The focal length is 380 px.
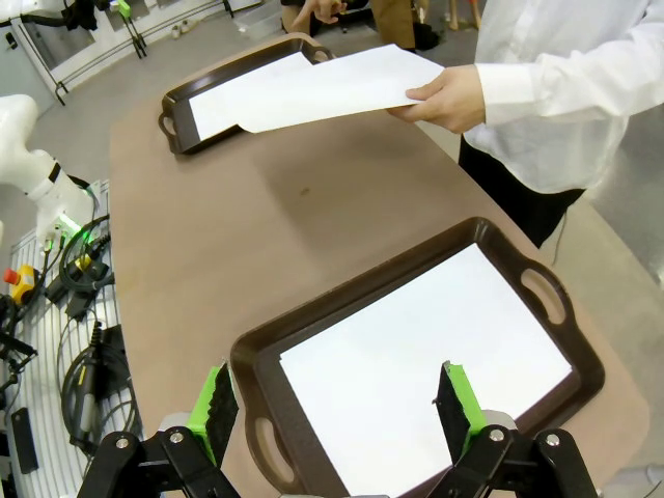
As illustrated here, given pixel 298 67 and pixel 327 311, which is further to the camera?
pixel 298 67

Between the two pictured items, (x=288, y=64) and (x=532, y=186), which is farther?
(x=288, y=64)

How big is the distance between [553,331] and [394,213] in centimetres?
28.1

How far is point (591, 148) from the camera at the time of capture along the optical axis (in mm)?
497

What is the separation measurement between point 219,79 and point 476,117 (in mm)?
686

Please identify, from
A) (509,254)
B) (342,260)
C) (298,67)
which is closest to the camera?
(509,254)

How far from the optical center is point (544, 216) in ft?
2.292

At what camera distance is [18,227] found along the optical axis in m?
2.142

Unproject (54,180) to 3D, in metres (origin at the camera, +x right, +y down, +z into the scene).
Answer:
(-0.678, -0.194, 0.718)

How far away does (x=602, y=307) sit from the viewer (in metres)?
1.194

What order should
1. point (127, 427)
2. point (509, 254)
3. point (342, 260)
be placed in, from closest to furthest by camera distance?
1. point (509, 254)
2. point (342, 260)
3. point (127, 427)

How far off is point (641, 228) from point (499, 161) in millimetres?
1274

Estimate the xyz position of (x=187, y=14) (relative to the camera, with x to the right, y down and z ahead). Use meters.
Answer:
(-1.607, -2.712, 3.281)

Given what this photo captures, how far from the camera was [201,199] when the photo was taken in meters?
0.630

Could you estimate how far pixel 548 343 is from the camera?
40.2cm

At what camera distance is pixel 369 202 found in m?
0.566

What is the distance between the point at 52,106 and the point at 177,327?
4.502 metres

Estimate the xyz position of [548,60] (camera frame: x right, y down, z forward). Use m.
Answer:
(0.254, -0.235, 0.346)

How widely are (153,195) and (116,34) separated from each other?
4067 mm

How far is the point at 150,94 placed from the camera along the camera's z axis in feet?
8.694

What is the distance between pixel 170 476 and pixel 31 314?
100.5 centimetres

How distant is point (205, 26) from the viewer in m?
3.277

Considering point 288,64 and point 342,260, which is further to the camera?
point 288,64
